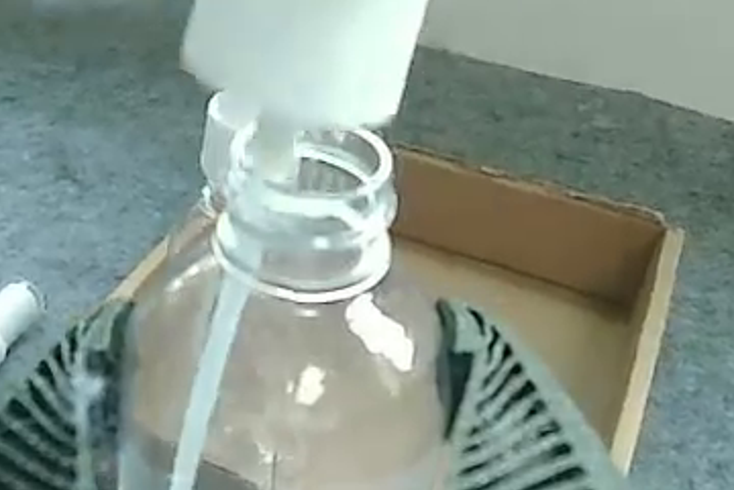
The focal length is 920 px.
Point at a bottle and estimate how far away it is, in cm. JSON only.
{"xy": [282, 448], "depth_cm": 10.4}
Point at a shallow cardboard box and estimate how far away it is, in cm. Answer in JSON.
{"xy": [559, 264], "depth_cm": 34.1}
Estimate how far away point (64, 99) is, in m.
0.45
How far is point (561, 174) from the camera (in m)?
0.41
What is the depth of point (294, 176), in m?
0.10
